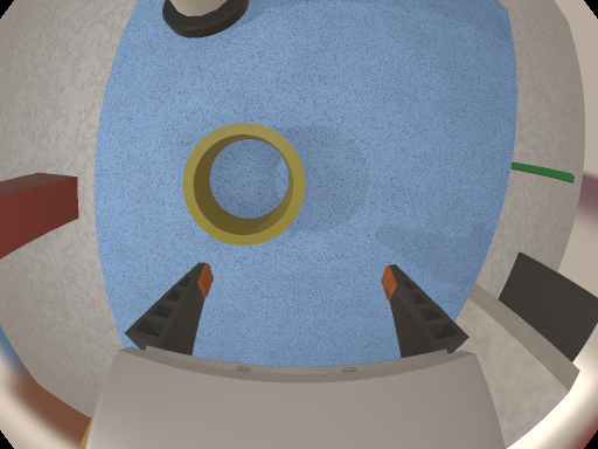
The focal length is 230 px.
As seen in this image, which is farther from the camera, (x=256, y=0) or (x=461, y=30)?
(x=461, y=30)

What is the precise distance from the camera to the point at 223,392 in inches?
1.94

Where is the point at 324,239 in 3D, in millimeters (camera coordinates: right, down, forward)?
(26, 15, 233)

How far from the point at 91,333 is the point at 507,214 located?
3.458m

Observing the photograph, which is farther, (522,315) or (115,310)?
(522,315)

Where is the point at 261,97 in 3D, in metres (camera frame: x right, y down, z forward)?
(-0.035, -0.117, 0.184)

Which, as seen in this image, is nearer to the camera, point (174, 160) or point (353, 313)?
point (174, 160)

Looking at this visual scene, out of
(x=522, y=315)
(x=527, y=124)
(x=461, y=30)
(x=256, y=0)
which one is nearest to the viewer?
(x=256, y=0)

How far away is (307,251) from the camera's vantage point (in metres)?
0.235

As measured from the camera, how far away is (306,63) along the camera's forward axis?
17.8 centimetres

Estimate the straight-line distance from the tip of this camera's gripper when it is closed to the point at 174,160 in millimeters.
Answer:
164

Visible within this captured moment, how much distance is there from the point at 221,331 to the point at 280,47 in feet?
1.077

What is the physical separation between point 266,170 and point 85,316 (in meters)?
1.961

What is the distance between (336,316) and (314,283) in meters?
0.061

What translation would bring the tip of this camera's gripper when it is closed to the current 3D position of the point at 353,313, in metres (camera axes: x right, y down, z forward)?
(0.071, 0.088, 0.148)

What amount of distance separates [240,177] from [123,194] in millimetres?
135

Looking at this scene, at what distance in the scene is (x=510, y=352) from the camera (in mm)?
558

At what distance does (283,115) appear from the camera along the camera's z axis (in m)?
0.191

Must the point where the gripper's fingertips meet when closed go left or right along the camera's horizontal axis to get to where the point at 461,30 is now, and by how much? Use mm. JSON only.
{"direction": "right", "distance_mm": 227}

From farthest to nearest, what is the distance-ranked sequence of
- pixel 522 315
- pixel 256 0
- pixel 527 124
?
pixel 522 315 → pixel 527 124 → pixel 256 0

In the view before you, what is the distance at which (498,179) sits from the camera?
0.793 feet

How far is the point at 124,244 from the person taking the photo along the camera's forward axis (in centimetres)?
20.6

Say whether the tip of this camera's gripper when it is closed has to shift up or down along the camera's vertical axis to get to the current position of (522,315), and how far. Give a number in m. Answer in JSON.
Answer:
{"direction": "down", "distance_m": 0.790}

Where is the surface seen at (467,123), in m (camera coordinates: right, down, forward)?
(0.216, -0.129, 0.212)

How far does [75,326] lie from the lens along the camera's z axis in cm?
108.4

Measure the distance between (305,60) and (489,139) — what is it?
270 millimetres

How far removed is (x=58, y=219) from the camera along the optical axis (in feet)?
2.297
